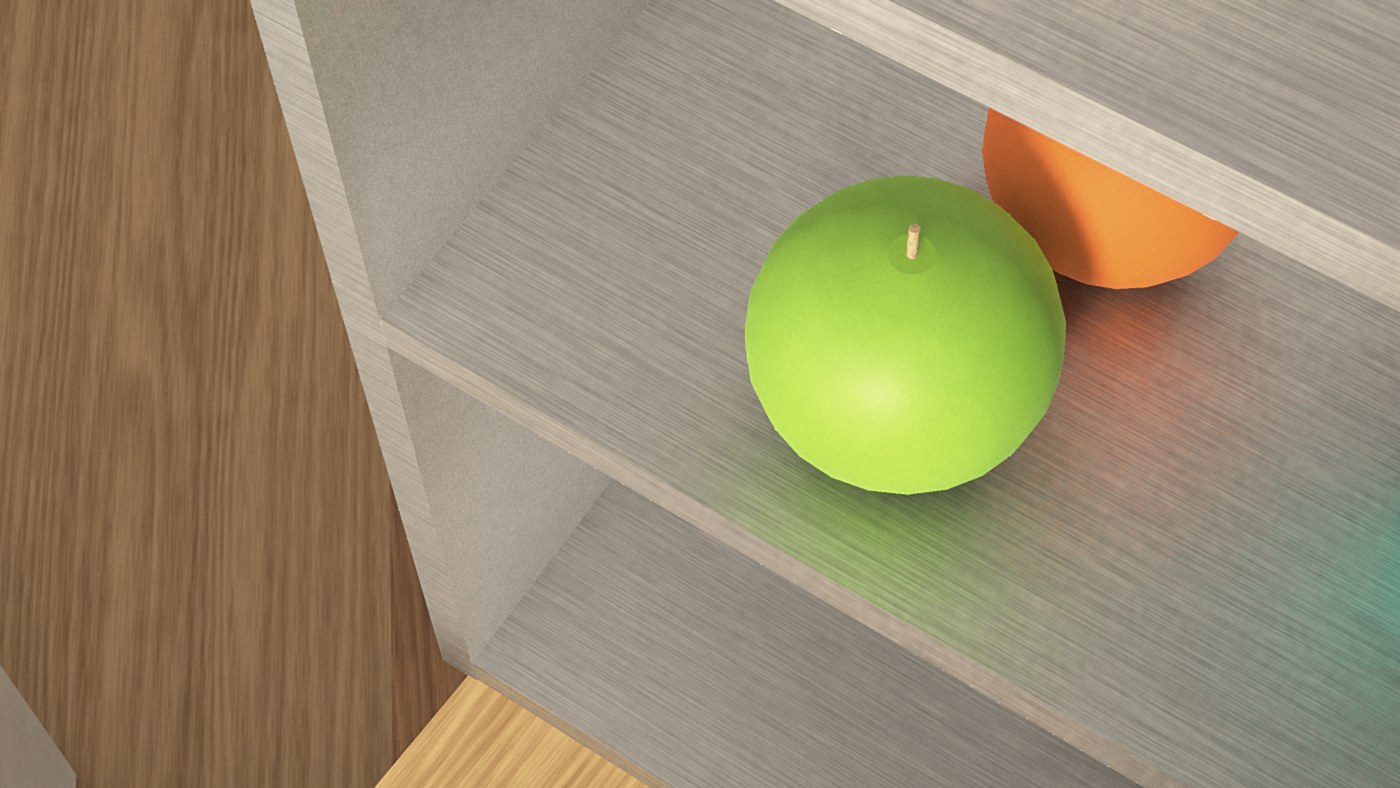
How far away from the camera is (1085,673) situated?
55.1cm

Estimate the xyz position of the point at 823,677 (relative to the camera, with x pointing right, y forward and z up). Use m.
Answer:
(0.041, 0.785, -0.093)

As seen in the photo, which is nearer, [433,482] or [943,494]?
[943,494]

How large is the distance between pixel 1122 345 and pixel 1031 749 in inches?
8.56

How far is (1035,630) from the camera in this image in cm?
55.7

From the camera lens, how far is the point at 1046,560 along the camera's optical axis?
56.6 centimetres

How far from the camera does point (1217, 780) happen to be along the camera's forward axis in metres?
0.537

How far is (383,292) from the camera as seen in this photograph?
1.962 feet

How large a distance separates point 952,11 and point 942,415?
0.543ft

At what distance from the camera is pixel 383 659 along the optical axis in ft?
5.817

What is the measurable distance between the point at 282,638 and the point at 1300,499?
1.305 m

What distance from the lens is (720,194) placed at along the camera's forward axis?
2.036ft

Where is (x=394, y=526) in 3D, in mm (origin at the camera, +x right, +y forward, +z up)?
(-107, 833, -46)

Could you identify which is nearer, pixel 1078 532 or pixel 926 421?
pixel 926 421

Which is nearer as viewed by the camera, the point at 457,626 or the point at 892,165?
the point at 892,165

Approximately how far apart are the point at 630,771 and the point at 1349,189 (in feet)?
1.536

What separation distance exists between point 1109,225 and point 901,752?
265 millimetres

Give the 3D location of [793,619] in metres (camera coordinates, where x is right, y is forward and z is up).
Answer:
(0.031, 0.796, -0.075)

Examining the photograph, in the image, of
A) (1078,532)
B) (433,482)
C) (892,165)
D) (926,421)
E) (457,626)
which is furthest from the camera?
(457,626)

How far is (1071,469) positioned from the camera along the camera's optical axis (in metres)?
0.578

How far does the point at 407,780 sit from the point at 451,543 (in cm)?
10.6

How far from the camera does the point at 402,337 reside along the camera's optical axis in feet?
1.985

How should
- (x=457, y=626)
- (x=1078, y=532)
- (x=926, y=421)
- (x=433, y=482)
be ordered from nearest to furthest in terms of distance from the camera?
(x=926, y=421) < (x=1078, y=532) < (x=433, y=482) < (x=457, y=626)
